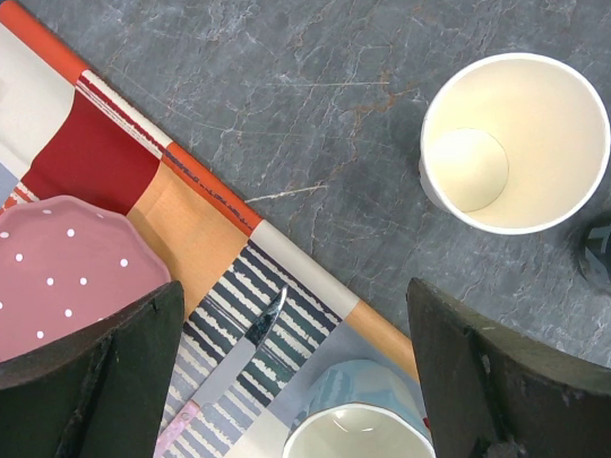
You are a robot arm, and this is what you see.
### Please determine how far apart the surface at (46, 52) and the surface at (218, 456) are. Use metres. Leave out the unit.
0.35

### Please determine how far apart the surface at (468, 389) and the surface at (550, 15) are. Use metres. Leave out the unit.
0.32

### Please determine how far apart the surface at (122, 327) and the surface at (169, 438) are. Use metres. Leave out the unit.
0.29

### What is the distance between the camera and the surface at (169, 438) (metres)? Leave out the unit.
0.35

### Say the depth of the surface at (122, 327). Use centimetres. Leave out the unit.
10

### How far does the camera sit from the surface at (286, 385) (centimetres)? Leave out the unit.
34

